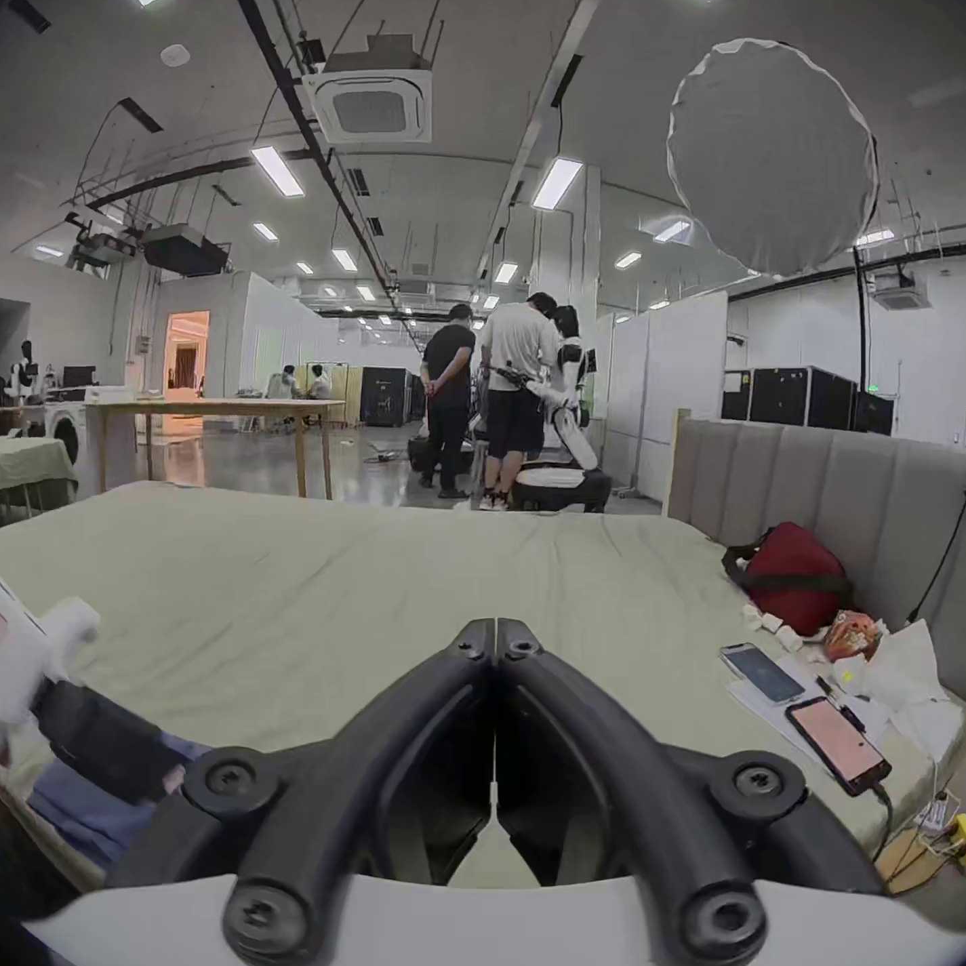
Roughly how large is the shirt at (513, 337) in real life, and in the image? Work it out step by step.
Physical size: about 56.3 cm
Edges: (480, 331), (557, 345)
Size in pixels = sqrt((557 - 480)^2 + (345 - 331)^2) = 78 px
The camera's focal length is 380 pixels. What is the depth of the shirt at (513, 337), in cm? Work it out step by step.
Depth = focal length * physical size / size in pixels = 380 * 56.3 / 78 = 274.3 cm
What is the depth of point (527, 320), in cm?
258.4
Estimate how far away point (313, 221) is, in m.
6.581
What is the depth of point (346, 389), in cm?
747.0
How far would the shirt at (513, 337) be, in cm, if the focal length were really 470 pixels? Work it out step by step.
Depth = focal length * physical size / size in pixels = 470 * 56.3 / 78 = 339.2 cm
